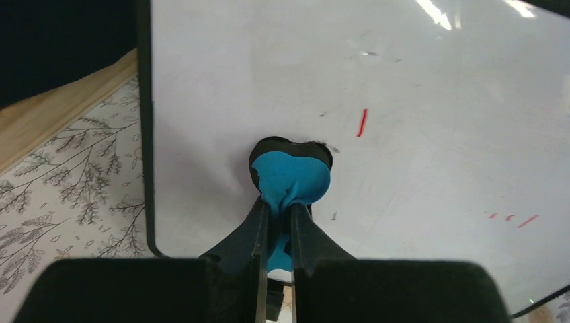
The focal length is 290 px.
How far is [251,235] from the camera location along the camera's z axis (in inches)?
3.63

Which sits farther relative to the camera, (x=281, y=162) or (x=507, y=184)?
(x=507, y=184)

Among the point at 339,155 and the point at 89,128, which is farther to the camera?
the point at 89,128

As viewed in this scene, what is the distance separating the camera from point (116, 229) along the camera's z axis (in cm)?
21.7

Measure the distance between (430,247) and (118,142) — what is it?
9.47 inches

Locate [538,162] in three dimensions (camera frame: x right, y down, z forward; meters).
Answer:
(0.123, -0.001, 0.140)

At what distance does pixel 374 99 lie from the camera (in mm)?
114

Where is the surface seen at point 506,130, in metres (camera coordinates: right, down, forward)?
(0.097, -0.015, 0.127)

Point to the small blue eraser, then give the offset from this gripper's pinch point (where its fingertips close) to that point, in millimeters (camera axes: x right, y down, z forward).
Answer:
(290, 178), offset (4, -13, -24)

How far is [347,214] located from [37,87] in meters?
0.203

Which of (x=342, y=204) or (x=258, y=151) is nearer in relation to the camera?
(x=258, y=151)

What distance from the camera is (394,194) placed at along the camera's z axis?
0.489 feet

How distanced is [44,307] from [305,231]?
0.073m

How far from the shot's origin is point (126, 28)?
0.597ft

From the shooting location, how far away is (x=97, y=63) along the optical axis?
187 millimetres

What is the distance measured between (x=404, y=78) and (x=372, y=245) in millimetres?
106

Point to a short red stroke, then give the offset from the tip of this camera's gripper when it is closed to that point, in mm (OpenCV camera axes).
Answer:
[362, 122], offset (34, -37, -28)

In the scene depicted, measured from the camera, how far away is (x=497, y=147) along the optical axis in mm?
132

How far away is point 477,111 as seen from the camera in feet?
0.392
